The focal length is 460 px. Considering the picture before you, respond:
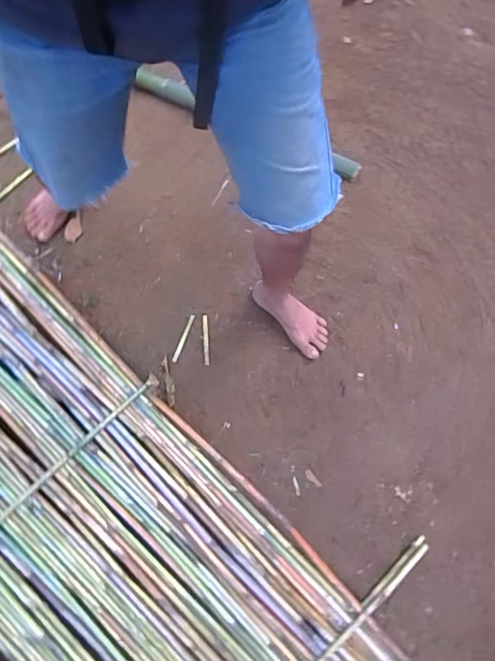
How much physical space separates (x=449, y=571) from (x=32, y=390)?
103.5cm

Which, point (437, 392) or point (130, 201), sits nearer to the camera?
point (437, 392)

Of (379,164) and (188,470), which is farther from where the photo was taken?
(379,164)

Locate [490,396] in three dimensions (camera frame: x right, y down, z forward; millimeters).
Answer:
(610, 166, 1155)

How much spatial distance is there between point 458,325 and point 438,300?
81mm

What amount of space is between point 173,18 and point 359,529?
3.375 ft

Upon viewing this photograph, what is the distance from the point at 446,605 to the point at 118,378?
2.912ft

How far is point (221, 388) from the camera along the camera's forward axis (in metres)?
1.13

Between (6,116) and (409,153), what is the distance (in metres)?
1.15

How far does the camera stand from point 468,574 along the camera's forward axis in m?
1.04

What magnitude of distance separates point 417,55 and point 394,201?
46.8 centimetres

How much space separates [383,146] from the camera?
1299 millimetres

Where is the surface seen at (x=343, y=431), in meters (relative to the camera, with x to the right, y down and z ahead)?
(0.235, 0.248, 1.127)

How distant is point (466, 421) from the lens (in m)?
1.14

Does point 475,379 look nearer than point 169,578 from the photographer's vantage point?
No

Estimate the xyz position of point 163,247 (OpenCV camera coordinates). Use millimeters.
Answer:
(-226, -223, 1237)

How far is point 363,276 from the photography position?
121.6 cm

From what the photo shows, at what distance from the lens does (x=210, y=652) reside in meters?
0.97

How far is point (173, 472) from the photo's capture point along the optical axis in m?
1.03

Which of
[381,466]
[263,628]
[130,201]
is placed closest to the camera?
[263,628]

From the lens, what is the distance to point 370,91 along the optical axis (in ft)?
4.34

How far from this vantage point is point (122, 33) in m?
0.46

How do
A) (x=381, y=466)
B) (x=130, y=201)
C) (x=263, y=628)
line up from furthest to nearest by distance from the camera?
(x=130, y=201) > (x=381, y=466) > (x=263, y=628)
